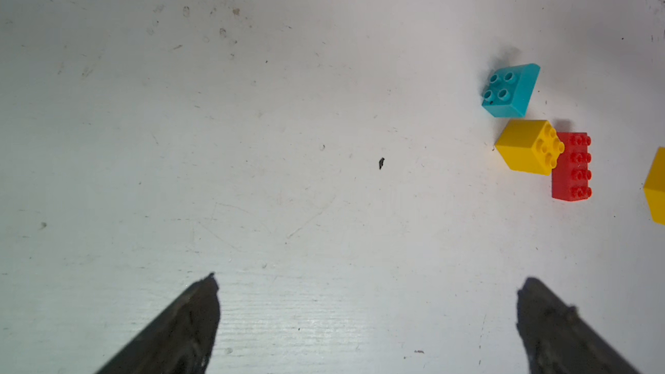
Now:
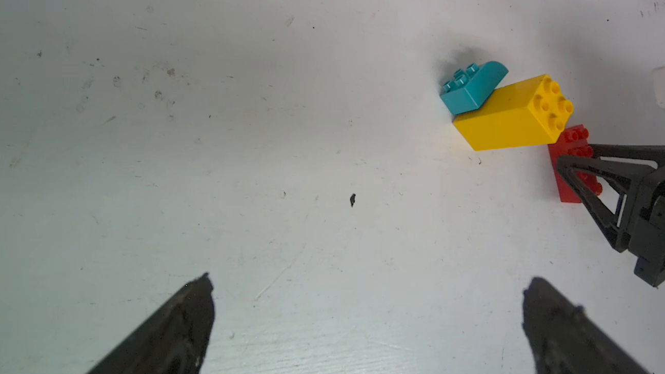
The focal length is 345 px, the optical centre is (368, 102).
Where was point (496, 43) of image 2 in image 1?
[525, 41]
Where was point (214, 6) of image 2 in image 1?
out of view
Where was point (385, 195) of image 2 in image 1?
[409, 164]
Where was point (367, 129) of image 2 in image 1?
[403, 100]
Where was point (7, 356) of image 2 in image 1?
[69, 251]
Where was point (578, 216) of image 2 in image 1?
[565, 212]
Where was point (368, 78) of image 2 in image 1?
[410, 52]
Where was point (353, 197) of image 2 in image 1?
[381, 161]
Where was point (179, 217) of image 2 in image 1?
[229, 151]
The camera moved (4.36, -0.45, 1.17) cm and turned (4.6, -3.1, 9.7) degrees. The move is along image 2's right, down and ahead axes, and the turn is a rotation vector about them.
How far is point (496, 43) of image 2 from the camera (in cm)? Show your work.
Same point in image 1: (525, 41)
Lens distortion: small
Corrected for the turn = (525, 41) rotated by (-4.6, 3.1, -9.7) degrees = (535, 41)
Parallax in x = 535 − 496 = 39 px
Pixels from centre = 535 − 368 = 167 px
Depth = (focal length × move right − pixels from centre × move ahead) ÷ parallax = (345 × 4.36 − 167 × 1.17) ÷ 39 = (1504.2 − 195.39) ÷ 39 = 1308.81 ÷ 39 = 33.6 cm
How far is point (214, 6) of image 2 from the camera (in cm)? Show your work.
Same point in image 1: out of view, so can't triangulate
Estimated depth ≈ 22.8 cm
